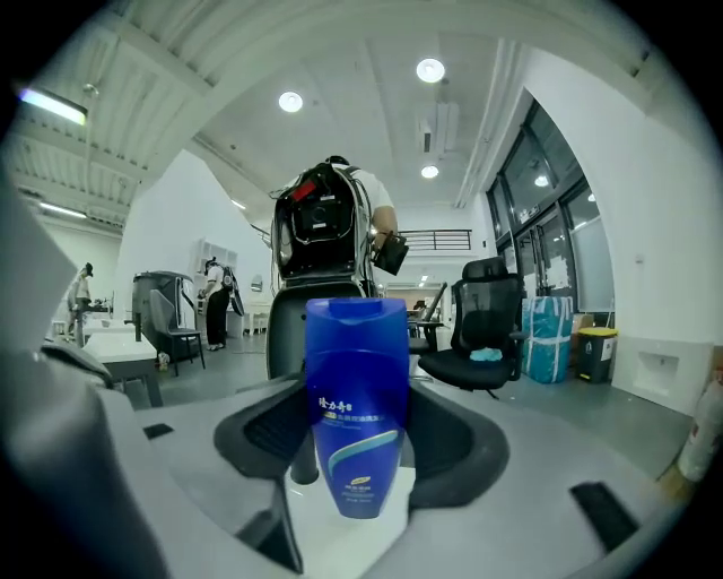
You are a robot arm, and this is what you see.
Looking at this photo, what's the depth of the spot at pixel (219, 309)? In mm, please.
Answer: 2244 mm
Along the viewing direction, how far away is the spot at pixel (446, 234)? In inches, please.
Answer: 208.4 in
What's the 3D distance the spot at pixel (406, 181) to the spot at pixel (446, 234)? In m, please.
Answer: 2.277 m
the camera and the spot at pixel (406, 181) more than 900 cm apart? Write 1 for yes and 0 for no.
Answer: 0
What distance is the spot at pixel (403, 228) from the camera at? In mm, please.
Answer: 5709 mm
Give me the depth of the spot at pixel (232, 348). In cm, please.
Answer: 230.3 cm
